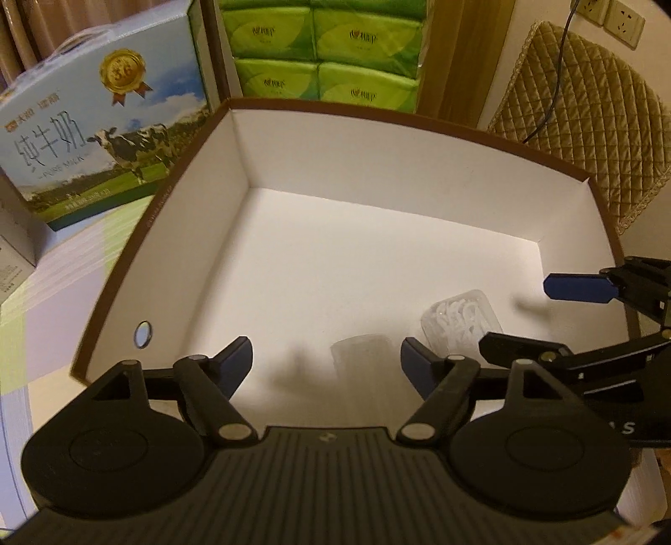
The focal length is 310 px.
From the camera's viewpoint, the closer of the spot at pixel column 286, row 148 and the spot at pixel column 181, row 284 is the spot at pixel column 181, row 284.
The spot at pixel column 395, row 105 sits 36 cm from the camera.
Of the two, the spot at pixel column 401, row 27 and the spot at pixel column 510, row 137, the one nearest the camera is the spot at pixel column 401, row 27.
